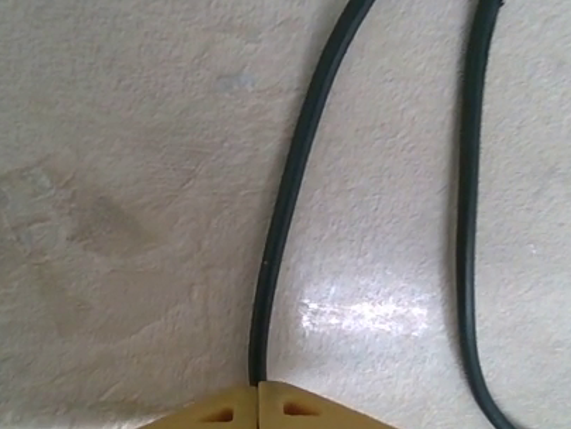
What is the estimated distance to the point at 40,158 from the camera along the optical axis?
78mm

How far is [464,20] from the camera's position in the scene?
0.086 m

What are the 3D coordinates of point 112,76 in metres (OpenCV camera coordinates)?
(-0.025, -0.019, 0.076)

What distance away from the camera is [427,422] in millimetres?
113

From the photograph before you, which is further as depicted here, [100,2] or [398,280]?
[398,280]

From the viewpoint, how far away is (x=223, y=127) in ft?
0.271

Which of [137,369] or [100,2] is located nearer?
[100,2]

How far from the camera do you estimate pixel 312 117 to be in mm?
84

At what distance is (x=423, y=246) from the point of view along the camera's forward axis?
98 mm

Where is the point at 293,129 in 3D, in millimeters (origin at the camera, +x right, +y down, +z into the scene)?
(1, -13, 85)

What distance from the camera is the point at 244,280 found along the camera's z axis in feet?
0.303

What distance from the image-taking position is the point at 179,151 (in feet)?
0.269

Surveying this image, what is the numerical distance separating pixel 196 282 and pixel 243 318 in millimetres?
11

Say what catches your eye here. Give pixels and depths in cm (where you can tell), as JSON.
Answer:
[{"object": "tabletop", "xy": [17, 85], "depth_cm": 7.3}, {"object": "loose black cable", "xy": [285, 198]}]

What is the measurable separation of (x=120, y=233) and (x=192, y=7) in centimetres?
3.5

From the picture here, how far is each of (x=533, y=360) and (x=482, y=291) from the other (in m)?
0.022

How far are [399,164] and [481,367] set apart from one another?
1.85 inches
